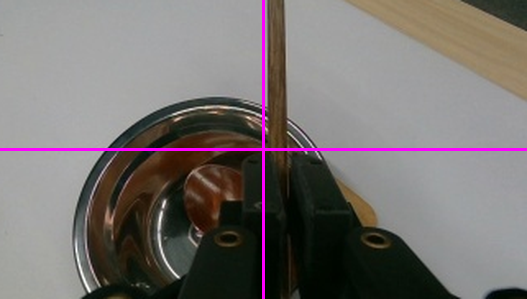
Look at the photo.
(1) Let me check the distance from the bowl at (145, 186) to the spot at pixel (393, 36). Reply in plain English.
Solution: A straight line from the bowl at (145, 186) to the spot at pixel (393, 36) would be 23.2cm long.
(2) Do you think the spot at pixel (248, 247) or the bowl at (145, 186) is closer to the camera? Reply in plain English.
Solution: For the spot at pixel (248, 247) versus the bowl at (145, 186), closer to the camera is the spot at pixel (248, 247).
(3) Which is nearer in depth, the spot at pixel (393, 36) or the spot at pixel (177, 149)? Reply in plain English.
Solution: When the spot at pixel (393, 36) and the spot at pixel (177, 149) are compared by distance to the camera, the closer is the spot at pixel (177, 149).
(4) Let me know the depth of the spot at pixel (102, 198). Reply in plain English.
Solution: Along the camera's viewing axis, the spot at pixel (102, 198) is 19.5cm out.
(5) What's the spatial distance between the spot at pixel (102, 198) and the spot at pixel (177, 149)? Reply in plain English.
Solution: The segment joining the spot at pixel (102, 198) and the spot at pixel (177, 149) has a length of 5.4cm.
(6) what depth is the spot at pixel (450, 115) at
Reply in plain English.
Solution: The spot at pixel (450, 115) has a depth from the camera of 26.5cm.
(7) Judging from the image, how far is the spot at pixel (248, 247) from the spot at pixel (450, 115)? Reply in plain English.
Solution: Going straight from the spot at pixel (248, 247) to the spot at pixel (450, 115) covers 24.4cm.
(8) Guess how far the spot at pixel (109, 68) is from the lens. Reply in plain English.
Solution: The distance from the camera to the spot at pixel (109, 68) is 29.9cm.
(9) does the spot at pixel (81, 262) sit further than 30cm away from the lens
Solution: no
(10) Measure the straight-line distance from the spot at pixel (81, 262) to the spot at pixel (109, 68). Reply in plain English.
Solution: The distance of the spot at pixel (81, 262) from the spot at pixel (109, 68) is about 18.3cm.
